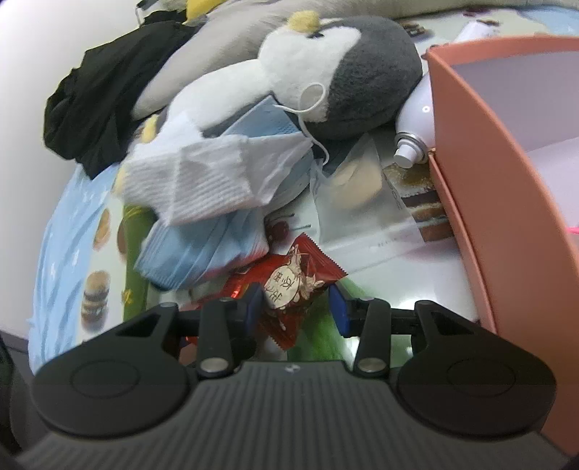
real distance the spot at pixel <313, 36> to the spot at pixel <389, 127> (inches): 4.2
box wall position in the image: <466, 187>
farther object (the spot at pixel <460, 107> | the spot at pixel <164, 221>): spot at pixel <164, 221>
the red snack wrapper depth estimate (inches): 5.5
